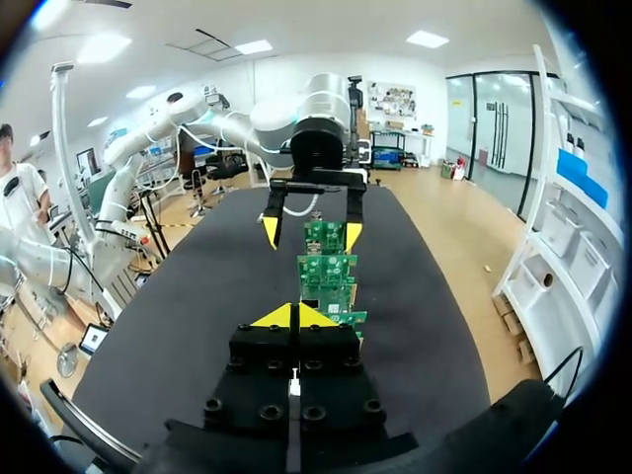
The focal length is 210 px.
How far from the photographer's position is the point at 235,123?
503 millimetres

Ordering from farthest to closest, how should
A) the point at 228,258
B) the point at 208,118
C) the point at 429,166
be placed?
1. the point at 429,166
2. the point at 208,118
3. the point at 228,258

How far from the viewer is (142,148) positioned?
57.3 centimetres

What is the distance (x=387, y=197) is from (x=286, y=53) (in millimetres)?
4314

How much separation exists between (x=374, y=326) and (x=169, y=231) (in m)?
2.719

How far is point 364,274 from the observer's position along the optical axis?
0.398m

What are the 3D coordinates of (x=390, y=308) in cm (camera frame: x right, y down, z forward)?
(14.9, 13.3, 31.5)

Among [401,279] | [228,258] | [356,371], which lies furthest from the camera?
[228,258]

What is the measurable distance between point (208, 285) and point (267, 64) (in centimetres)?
463.7

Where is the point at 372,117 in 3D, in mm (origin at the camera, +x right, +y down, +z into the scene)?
(1440, -2345, 3689)

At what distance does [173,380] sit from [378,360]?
0.306 m

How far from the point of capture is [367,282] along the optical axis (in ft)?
1.233

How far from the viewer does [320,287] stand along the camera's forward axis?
0.774 ft

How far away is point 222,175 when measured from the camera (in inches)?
94.59

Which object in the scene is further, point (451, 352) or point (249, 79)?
point (249, 79)

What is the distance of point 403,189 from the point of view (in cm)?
280.6

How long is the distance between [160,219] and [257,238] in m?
2.943

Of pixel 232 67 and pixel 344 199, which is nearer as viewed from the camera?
pixel 344 199

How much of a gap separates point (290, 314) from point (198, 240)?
0.544 metres

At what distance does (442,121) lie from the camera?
11.407ft

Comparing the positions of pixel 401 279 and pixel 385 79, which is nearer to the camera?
pixel 401 279

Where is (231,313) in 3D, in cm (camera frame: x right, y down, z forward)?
(-12.6, 14.7, 33.4)

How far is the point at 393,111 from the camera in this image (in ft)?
11.679
